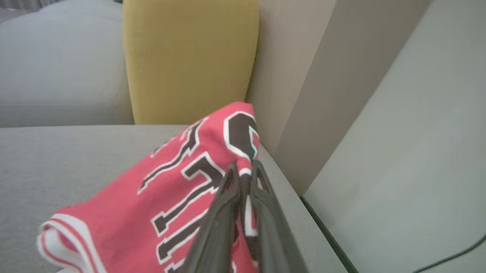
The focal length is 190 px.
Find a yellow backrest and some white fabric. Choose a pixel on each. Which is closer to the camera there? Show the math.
Yellow backrest: pixel (191, 37), depth ≈ 39.4 cm
White fabric: pixel (65, 85), depth ≈ 46.4 cm
Comparison: 39.4 < 46.4
Closer to the camera: yellow backrest
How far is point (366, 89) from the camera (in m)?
0.426
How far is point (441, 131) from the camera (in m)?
0.375
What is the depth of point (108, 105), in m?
0.498
